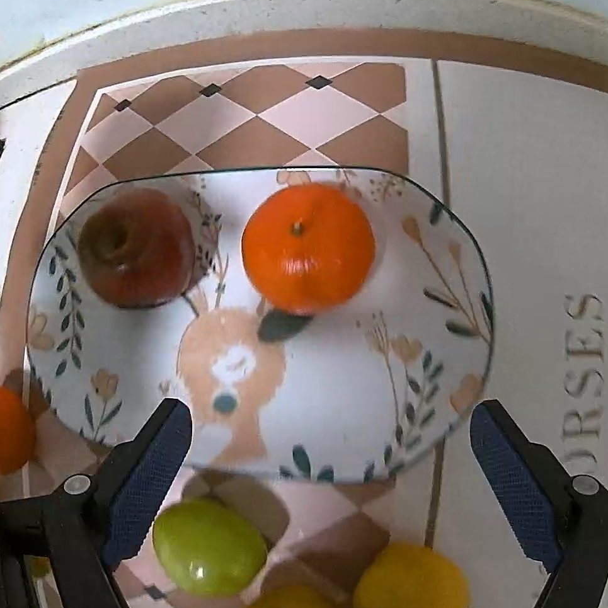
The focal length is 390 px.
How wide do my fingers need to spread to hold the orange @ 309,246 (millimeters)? around 60mm
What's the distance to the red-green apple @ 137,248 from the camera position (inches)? around 6.4in
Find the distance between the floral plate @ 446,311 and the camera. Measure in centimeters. around 19.1cm
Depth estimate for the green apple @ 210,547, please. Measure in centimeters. around 14.7cm
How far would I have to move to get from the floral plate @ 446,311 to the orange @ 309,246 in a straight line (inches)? around 3.1in
